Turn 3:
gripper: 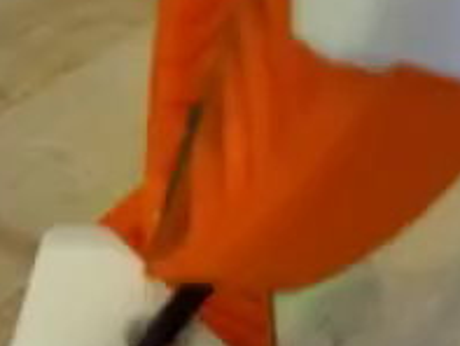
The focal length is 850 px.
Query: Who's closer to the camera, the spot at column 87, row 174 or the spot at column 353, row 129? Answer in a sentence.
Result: The closer one is the spot at column 353, row 129.
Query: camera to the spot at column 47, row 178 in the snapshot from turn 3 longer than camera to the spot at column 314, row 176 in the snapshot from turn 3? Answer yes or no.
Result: yes
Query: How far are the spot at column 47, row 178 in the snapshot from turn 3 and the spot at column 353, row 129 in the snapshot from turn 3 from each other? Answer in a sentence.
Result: My estimate is 32.2 cm.
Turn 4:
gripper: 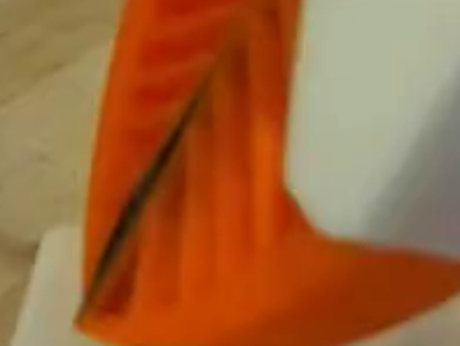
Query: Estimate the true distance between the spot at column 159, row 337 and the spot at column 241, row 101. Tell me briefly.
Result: roughly 3.6 cm
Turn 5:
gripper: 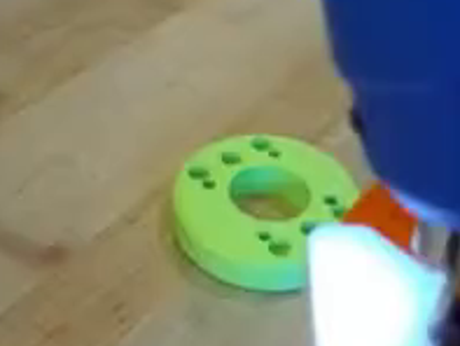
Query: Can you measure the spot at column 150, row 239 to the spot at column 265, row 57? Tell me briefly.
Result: Around 16.6 cm, point to point.
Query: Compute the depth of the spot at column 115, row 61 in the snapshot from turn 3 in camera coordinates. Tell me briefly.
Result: Approximately 49.0 cm.
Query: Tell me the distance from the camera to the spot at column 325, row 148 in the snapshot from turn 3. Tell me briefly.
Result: Roughly 10.9 cm from the viewpoint.
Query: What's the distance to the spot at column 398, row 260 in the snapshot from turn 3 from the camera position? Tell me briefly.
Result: Somewhere near 39.3 cm.
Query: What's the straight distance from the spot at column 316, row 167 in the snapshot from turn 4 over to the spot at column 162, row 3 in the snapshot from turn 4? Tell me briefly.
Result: About 7.1 cm, straight-line.
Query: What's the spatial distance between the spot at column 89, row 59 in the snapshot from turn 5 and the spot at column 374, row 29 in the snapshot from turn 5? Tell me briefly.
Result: Around 39.9 cm, point to point.
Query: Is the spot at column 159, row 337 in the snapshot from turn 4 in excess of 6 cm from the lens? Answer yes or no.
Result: yes
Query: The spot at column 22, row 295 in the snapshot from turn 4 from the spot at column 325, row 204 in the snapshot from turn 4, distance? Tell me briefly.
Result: Roughly 29.0 cm.
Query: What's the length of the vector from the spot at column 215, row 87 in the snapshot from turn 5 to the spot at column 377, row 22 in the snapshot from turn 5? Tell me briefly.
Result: Best guess: 37.5 cm.
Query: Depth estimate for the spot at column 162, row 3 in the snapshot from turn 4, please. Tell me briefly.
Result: 15.1 cm from the camera.
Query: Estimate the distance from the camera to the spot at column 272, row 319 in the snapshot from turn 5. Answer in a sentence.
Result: That's 36.1 cm.
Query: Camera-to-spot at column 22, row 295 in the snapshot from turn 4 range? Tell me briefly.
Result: Somewhere near 35.8 cm.
